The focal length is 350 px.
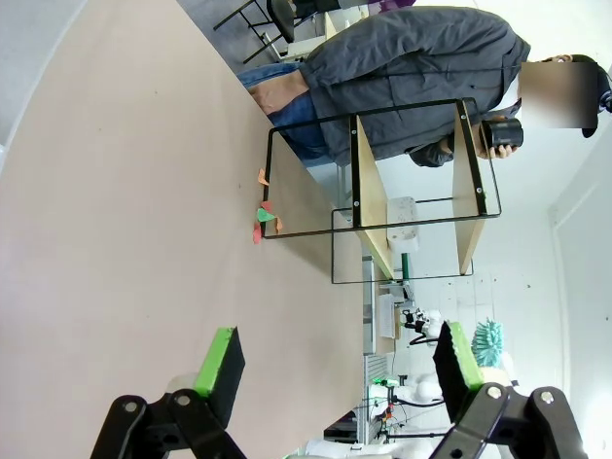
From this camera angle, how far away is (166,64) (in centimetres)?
35.5

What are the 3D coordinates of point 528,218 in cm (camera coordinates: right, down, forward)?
(243.8, -13.0, 332.4)

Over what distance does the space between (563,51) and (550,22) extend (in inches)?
10.61

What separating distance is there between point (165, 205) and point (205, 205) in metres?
0.07

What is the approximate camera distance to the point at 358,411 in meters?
1.92

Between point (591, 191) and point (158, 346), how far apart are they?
130.80 inches

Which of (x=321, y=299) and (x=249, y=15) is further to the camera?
(x=249, y=15)

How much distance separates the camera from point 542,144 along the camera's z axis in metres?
2.29

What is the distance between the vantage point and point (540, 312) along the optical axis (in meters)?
3.00

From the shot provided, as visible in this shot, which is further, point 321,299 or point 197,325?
point 321,299

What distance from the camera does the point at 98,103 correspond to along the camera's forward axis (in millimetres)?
264

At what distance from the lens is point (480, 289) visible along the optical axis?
3.36m

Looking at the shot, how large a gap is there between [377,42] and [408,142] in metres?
0.29

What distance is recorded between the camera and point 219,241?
0.44 meters

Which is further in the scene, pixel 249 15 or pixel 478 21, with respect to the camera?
pixel 249 15

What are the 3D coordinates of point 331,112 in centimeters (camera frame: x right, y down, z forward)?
(5.6, -26.0, 75.2)

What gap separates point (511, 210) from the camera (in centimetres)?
323.1
